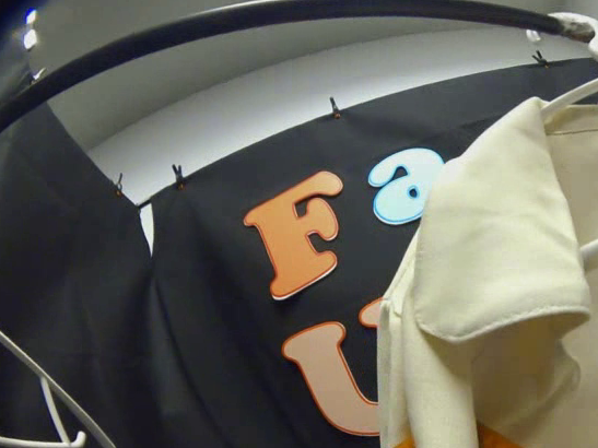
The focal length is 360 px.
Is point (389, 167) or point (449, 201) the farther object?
point (389, 167)

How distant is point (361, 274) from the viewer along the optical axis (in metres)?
0.785

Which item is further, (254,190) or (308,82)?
(308,82)

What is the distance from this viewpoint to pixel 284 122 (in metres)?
1.271

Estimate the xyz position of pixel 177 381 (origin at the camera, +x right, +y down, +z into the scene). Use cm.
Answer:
(-36.9, 43.6, 82.0)

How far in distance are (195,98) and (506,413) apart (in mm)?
1785

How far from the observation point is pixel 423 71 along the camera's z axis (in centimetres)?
132.8

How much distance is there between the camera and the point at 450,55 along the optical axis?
1387mm

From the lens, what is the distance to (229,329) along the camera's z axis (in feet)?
2.910

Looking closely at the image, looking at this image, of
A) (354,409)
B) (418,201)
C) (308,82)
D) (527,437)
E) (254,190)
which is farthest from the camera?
(308,82)

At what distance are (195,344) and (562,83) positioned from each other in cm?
147.3

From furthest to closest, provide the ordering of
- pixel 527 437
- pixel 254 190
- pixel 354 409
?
pixel 254 190 → pixel 354 409 → pixel 527 437

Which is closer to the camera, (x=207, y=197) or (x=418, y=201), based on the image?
(x=418, y=201)

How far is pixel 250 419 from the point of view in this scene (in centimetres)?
76.5

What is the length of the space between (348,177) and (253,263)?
0.362m

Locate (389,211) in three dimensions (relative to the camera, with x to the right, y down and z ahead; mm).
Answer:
(224, -36, 852)

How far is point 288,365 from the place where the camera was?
0.775 metres

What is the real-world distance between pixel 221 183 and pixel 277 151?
206 mm

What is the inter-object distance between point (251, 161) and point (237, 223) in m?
0.244

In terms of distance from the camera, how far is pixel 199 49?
1494mm

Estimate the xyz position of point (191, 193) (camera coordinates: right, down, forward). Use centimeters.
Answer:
(-36.7, -11.6, 113.7)

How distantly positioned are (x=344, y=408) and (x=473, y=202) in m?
0.705

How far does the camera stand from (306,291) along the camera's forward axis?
0.821 meters
